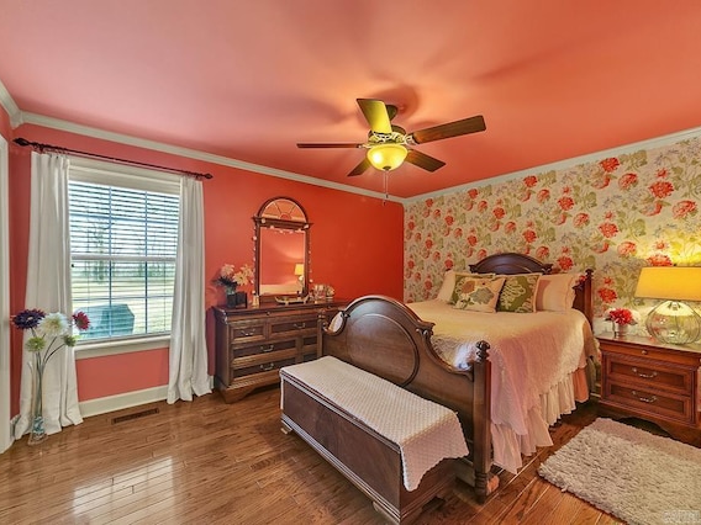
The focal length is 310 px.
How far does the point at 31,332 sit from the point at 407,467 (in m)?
2.87

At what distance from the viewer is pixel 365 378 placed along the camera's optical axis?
7.32 ft

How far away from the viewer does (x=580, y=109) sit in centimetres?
235

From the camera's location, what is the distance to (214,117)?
246 centimetres

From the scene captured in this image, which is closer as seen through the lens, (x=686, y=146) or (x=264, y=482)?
(x=264, y=482)

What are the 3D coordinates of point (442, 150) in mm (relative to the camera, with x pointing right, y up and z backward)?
(923, 1125, -3161)

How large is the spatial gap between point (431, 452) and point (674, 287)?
2.42 metres

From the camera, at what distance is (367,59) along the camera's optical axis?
69.2 inches

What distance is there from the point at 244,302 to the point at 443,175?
9.30ft

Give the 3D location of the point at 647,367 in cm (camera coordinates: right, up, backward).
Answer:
(240, -86, -258)

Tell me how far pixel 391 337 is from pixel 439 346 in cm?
35

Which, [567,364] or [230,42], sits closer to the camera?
[230,42]

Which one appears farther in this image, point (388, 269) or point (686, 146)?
point (388, 269)

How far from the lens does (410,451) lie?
1.51m

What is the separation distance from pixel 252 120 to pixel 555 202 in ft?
10.9

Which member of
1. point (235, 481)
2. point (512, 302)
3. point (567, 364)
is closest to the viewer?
point (235, 481)

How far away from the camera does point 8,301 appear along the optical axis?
2229 mm

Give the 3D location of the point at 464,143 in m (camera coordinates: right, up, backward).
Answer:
(1.08, 1.13, -2.98)

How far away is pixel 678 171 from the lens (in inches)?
111

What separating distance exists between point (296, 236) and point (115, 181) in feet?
6.24

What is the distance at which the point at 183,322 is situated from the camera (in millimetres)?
3011

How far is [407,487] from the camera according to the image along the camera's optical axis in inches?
57.7

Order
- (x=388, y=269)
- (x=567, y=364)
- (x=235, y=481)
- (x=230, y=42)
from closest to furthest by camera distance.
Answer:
(x=230, y=42) → (x=235, y=481) → (x=567, y=364) → (x=388, y=269)
